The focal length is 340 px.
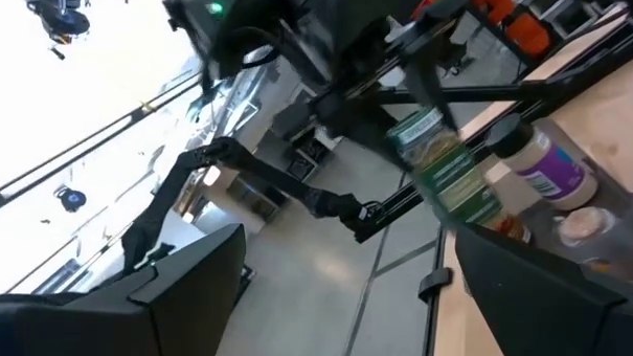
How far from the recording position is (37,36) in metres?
2.32

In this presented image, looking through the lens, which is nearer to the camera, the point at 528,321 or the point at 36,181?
the point at 528,321

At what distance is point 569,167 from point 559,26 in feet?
6.73

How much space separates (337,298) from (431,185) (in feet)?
9.35

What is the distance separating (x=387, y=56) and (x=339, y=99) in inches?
2.10

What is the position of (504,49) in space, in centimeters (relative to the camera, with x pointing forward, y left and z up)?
(237.1, -132.8, 90.5)

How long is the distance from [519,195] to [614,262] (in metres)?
0.17

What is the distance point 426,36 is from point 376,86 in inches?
2.17

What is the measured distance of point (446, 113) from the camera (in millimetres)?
268

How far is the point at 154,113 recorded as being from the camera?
10.486 ft

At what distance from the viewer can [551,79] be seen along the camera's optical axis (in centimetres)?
49.6

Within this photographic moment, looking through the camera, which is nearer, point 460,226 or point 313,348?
point 460,226

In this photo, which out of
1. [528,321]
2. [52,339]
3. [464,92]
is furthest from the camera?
[464,92]

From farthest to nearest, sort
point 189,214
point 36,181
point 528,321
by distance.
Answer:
point 189,214
point 36,181
point 528,321

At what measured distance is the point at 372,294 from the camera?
247.4cm

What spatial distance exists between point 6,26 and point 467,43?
124.99 inches

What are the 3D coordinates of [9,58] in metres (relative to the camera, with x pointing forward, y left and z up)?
(2.237, 2.044, 0.799)

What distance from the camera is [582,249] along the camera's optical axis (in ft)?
0.82

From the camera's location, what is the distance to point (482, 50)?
8.338 feet

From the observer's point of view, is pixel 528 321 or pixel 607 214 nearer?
pixel 528 321

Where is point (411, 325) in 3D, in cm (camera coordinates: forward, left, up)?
(186.9, -52.7, -81.5)

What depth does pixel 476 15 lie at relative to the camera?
2.28 m

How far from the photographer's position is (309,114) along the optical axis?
0.850 feet
